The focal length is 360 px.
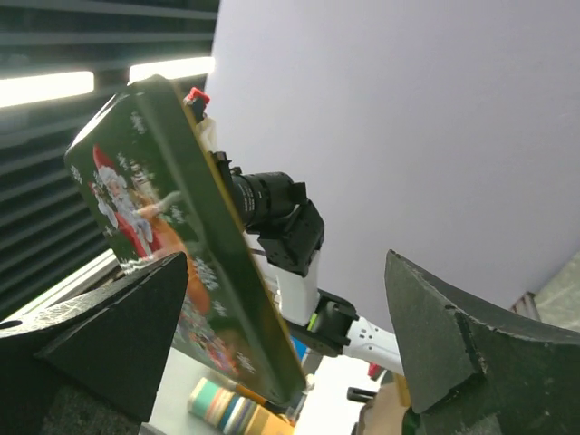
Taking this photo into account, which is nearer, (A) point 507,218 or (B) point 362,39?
(B) point 362,39

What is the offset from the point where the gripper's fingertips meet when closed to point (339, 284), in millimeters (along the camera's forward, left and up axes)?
(792, -117, -162)

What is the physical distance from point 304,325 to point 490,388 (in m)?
0.55

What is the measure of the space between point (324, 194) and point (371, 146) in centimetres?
15.9

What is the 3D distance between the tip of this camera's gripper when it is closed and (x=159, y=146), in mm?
72

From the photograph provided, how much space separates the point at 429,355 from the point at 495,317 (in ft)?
0.08

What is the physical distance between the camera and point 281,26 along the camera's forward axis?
0.72 meters

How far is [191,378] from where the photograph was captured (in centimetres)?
239.8

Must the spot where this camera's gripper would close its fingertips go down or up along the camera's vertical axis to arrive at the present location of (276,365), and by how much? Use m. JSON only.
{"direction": "down", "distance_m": 0.056}

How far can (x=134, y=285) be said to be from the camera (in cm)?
10.5

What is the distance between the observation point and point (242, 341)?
18.3 cm

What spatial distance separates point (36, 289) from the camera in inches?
84.55

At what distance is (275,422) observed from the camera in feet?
7.44

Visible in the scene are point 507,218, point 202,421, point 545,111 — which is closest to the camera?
point 545,111

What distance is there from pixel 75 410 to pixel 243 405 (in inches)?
98.99

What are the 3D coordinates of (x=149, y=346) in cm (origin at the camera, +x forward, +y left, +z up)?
(11.2, 4.7, -4.1)

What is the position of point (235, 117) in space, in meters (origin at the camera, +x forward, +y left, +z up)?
(0.840, 0.146, 0.232)

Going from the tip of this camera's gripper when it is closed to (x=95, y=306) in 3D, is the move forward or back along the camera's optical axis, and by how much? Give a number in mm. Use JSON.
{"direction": "back", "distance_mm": 61}

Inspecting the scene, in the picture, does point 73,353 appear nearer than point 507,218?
Yes

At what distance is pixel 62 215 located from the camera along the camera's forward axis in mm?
2069

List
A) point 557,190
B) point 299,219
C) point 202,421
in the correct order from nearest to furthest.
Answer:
point 299,219, point 557,190, point 202,421

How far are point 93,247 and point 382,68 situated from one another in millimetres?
2430

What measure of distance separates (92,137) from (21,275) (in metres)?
2.34

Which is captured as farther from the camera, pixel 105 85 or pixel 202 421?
pixel 202 421

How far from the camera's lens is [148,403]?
0.11 meters

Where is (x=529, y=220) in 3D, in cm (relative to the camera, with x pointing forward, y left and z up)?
(71.0, -46.8, -1.0)

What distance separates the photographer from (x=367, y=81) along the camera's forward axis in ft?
2.31
